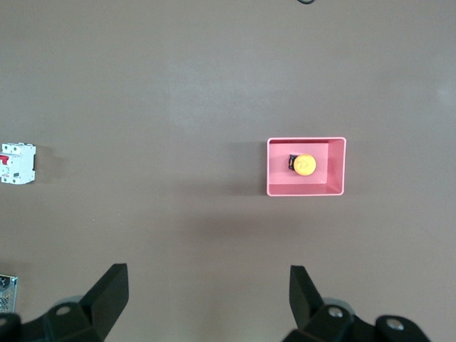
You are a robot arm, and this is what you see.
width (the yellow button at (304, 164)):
1.6 inches.
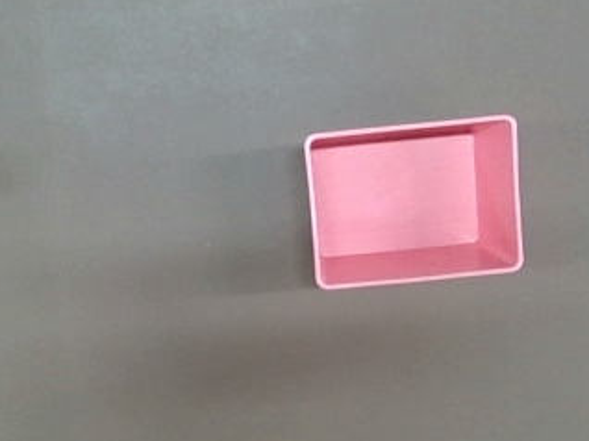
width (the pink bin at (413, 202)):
6.0 inches.
